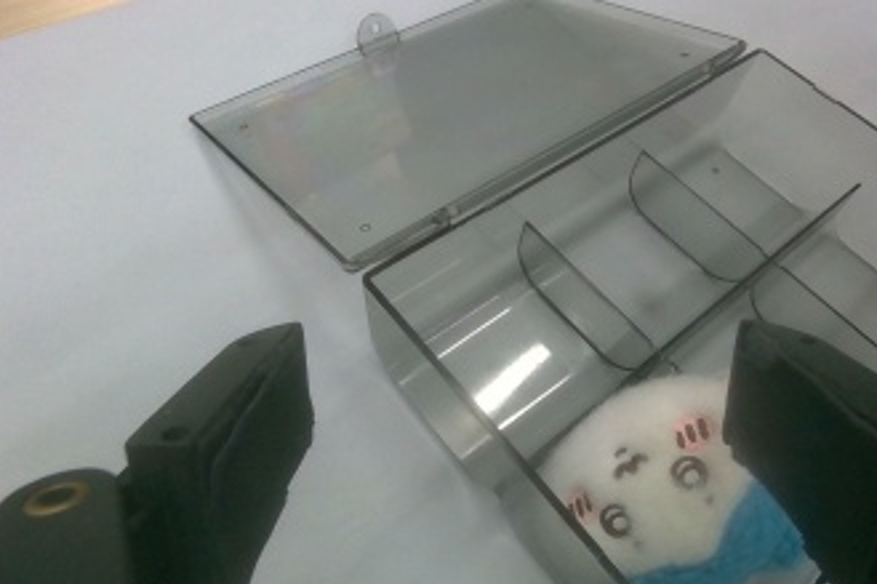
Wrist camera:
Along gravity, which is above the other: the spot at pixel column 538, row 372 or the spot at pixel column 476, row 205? It's the spot at pixel column 476, row 205.
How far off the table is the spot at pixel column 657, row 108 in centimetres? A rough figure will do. It's 4 cm up.
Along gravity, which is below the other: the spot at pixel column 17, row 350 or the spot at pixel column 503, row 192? The spot at pixel column 17, row 350 is lower.
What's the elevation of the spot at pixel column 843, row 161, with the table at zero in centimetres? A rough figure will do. Its height is 3 cm.
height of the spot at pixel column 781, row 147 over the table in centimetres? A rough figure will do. Its height is 2 cm.
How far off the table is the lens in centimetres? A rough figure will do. The camera is at 17 cm.
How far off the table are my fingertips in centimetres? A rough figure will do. The drop is 7 cm.
